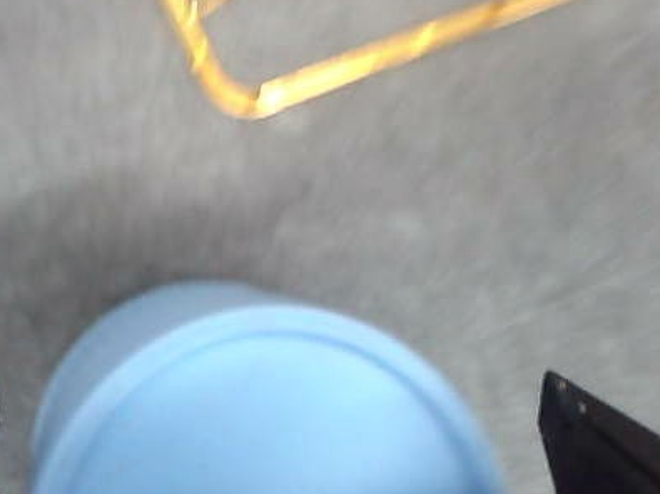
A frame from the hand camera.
1. distance camera the spot at pixel (219, 478)
Report lengths in centimetres. Reply in plain English.
The depth is 8.7 cm.
2. distance camera the spot at pixel (373, 129)
Report lengths in centimetres. Reply in plain English.
The depth is 22.0 cm.
3. distance camera the spot at pixel (497, 104)
Report lengths in centimetres. Reply in plain English.
The depth is 23.0 cm.
4. distance camera the spot at pixel (657, 484)
Report lengths in centimetres. Reply in plain English.
The depth is 9.6 cm.
5. distance camera the spot at pixel (291, 214)
Report lengths in centimetres. Reply in plain English.
The depth is 21.0 cm.
